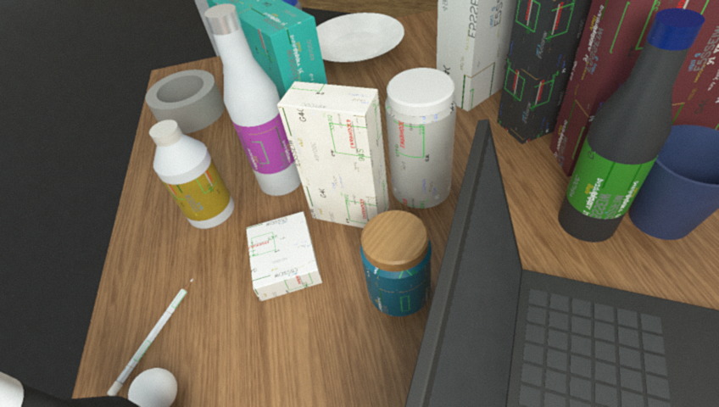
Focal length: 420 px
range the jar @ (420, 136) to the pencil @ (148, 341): 34.7 centimetres
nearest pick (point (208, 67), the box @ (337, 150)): The box @ (337, 150)
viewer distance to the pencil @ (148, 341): 42.7 centimetres
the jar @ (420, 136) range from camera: 41.9 centimetres
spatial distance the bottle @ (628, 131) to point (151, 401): 46.4 centimetres
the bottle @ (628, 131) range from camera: 34.7 centimetres
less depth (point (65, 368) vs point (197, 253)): Point (197, 253)
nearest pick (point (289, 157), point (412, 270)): Point (412, 270)
